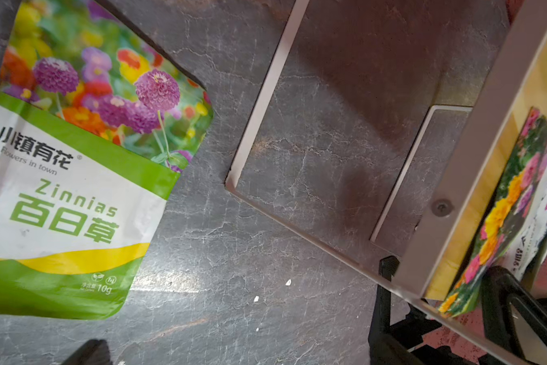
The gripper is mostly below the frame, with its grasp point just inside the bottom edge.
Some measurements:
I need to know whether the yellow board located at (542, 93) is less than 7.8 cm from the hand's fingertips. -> no
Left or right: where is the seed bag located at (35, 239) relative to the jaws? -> left
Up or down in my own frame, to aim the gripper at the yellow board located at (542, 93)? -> up
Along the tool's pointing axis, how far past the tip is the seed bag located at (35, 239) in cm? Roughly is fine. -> roughly 7 cm
